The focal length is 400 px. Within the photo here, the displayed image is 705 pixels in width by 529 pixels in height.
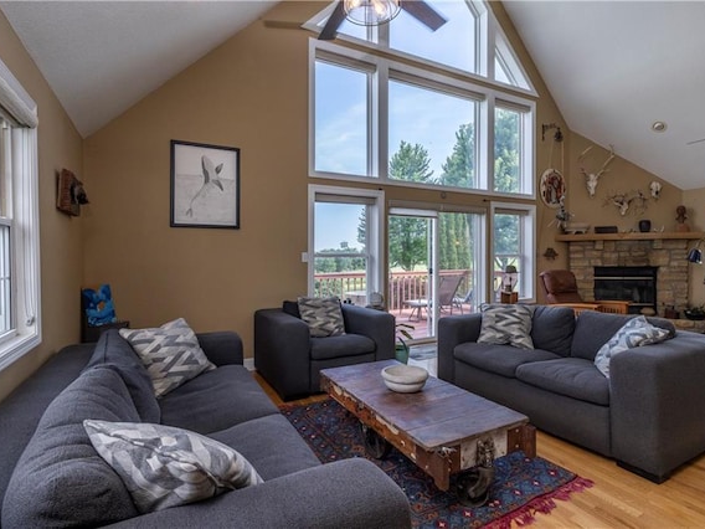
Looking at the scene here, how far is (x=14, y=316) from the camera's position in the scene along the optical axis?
196 cm

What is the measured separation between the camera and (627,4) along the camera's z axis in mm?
4665

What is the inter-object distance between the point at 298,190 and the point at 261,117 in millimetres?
852

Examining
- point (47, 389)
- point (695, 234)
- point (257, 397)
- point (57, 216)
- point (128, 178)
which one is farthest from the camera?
point (695, 234)

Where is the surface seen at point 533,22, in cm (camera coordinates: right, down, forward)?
(265, -354, 578)

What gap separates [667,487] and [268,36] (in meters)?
4.96

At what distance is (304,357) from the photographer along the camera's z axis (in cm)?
332

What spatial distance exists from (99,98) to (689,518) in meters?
4.40

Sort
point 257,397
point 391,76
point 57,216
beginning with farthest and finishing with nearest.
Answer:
point 391,76, point 57,216, point 257,397

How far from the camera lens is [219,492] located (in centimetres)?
96

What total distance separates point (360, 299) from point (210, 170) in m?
2.27

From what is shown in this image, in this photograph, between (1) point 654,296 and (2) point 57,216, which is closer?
(2) point 57,216

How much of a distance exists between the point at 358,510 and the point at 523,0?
683 cm

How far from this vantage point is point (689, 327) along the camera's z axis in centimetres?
579

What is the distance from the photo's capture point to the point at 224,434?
5.86 feet

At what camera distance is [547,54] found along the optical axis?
235 inches

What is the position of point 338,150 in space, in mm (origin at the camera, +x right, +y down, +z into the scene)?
(-167, -1373, 4845)

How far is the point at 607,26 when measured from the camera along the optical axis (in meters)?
5.02

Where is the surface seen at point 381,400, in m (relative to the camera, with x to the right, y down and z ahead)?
(0.16, 0.74, 2.17)

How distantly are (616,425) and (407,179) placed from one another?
12.4 ft

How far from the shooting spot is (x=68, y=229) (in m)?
3.00

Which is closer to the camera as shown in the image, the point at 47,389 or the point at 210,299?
the point at 47,389
